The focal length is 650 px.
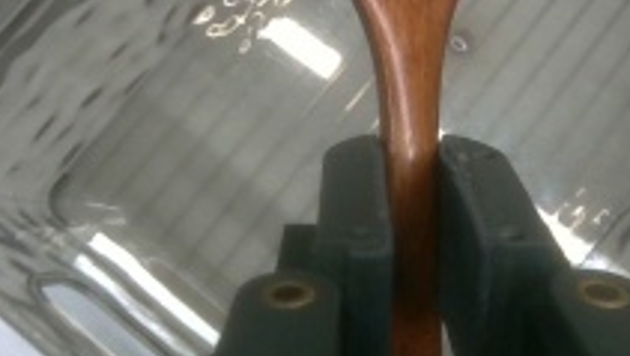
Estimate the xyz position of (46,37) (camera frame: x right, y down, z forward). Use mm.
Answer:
(-65, -34, 159)

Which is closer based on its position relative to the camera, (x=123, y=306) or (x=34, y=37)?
(x=34, y=37)

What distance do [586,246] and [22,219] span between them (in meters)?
0.173

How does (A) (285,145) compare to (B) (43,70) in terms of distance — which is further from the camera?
(A) (285,145)

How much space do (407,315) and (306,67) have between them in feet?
0.447

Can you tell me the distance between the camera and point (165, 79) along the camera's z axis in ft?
0.713

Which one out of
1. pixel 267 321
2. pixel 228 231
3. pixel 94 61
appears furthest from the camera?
pixel 228 231

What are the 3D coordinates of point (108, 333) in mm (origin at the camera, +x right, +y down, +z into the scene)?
(-65, 49, 213)

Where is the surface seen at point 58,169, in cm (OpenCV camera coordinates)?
(-8.1, -0.3, 21.1)

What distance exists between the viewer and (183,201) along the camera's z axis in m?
0.214

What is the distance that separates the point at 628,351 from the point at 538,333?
0.041 feet

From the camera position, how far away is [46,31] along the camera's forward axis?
15.8 cm

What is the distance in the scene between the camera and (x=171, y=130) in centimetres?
21.6

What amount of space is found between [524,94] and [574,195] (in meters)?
0.037

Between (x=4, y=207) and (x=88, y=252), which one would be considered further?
(x=88, y=252)

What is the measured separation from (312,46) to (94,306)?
10.9cm

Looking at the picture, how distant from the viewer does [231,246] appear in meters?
0.211

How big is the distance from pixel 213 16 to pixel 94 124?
0.052 metres

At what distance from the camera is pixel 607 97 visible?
0.687ft

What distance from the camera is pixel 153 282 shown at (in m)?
0.212

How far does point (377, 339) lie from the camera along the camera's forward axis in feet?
0.242

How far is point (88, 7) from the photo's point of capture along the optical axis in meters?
0.166

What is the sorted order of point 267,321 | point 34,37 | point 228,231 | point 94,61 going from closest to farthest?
point 267,321
point 34,37
point 94,61
point 228,231
